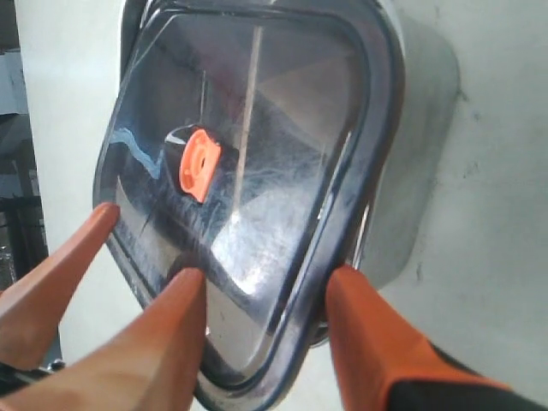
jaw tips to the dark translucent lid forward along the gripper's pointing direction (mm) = 41
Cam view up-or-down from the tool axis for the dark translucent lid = up
